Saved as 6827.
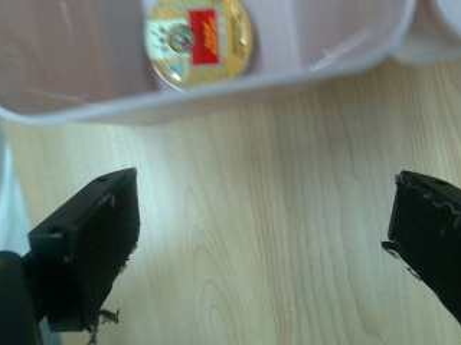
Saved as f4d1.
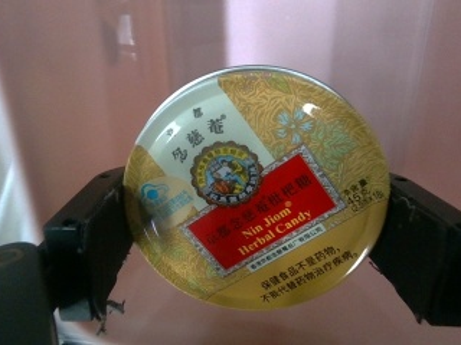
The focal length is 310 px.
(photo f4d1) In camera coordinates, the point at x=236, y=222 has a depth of 82 mm.
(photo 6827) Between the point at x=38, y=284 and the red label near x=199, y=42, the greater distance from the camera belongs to the red label near x=199, y=42.
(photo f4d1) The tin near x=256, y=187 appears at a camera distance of 80 mm.
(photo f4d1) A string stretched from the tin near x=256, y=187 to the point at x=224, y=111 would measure 21 mm.
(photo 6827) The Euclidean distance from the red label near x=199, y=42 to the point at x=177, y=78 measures 28 mm.
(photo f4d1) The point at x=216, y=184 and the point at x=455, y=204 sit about 191 mm from each other.
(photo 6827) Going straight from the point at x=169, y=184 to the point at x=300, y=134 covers 107 mm.
